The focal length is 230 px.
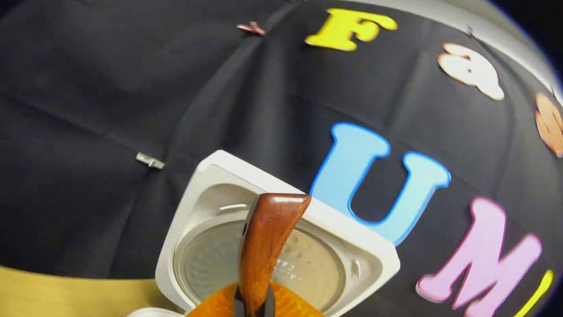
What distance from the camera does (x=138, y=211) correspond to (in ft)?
2.05

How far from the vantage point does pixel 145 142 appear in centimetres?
66.1

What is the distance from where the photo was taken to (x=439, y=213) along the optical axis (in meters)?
0.42

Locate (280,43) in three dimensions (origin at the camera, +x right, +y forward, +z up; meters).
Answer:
(0.012, 0.658, 0.444)

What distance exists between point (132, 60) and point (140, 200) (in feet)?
1.92

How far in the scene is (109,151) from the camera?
63.7 centimetres

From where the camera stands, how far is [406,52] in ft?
1.93

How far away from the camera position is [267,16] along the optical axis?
2.223ft

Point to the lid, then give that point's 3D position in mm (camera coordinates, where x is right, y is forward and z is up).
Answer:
[211,205], at (-62, 186, -47)

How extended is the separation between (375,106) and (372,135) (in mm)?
104

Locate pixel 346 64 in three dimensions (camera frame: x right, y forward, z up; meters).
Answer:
(0.208, 0.614, 0.335)

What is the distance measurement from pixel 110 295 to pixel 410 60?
1.08 meters

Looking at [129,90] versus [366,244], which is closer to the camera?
[366,244]

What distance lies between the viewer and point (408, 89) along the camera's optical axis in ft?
1.88

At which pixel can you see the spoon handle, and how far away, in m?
[265,244], 0.102 m

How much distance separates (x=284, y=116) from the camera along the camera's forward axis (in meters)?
0.61

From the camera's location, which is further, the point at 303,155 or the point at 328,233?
the point at 303,155

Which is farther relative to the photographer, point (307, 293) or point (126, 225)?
point (126, 225)

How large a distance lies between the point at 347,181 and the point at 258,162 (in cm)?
24.4
